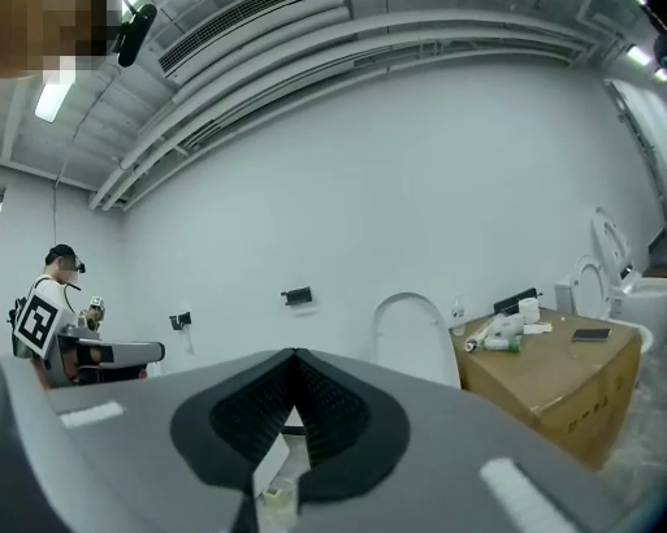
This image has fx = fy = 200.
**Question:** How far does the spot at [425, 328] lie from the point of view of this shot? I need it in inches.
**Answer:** 34.8 inches

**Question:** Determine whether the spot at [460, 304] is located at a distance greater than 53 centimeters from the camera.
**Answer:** Yep

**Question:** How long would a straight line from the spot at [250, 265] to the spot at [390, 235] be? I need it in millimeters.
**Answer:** 968 millimeters

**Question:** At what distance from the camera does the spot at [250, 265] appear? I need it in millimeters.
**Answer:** 1317 millimeters

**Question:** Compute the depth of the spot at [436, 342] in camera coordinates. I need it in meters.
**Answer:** 0.857 meters

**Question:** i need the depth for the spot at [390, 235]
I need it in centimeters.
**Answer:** 117.2 centimeters

